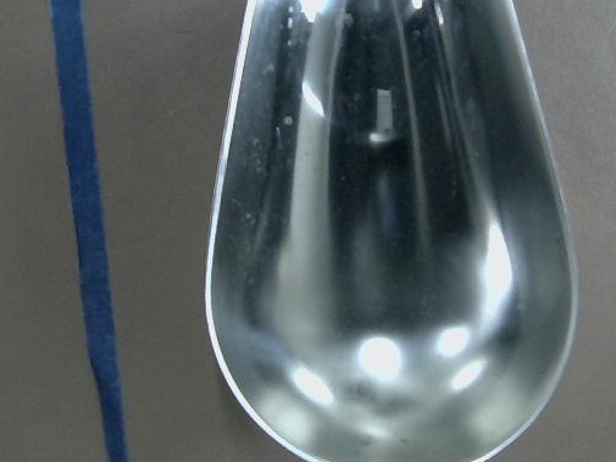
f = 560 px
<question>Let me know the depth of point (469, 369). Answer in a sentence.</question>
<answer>That's 15.0 cm.</answer>
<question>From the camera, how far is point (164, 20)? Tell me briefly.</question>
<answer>Estimated at 18.0 cm.</answer>
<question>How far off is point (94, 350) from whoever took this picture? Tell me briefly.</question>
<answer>Roughly 19.2 cm.</answer>
